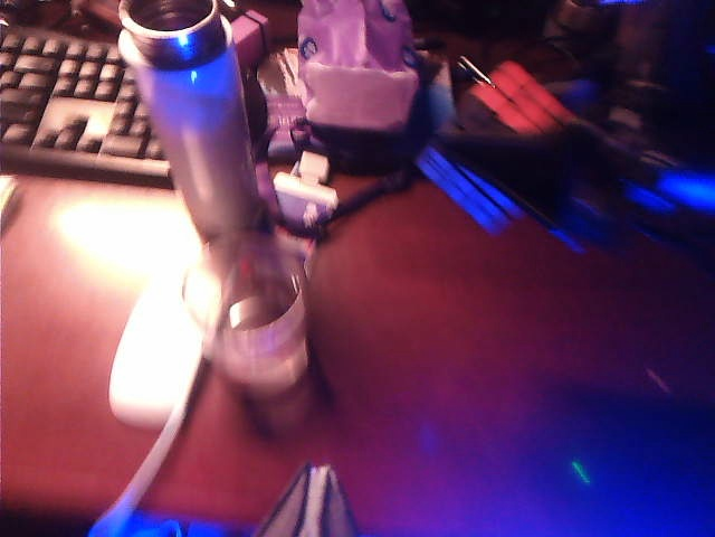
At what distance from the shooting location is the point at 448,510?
1.153 ft

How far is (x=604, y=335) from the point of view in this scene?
1.408 feet

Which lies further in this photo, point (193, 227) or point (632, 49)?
point (193, 227)

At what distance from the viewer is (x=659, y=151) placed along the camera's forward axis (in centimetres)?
23.6

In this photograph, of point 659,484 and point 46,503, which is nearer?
point 46,503

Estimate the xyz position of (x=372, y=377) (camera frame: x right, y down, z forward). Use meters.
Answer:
(0.004, 0.084, 0.396)

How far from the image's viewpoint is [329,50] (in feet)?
1.502

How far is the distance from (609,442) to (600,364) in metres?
0.062

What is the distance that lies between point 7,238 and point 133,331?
6.17 inches

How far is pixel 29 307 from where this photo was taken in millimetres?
404

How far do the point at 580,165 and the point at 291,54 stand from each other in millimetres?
427

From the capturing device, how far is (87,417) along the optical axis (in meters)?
0.365

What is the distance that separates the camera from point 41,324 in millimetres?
397

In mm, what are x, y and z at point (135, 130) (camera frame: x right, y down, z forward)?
(-213, -129, 470)

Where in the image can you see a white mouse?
(152,363)

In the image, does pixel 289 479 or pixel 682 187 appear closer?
pixel 682 187

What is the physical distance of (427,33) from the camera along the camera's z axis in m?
0.616

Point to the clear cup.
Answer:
[263, 335]

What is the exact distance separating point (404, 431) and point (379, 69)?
0.996 ft
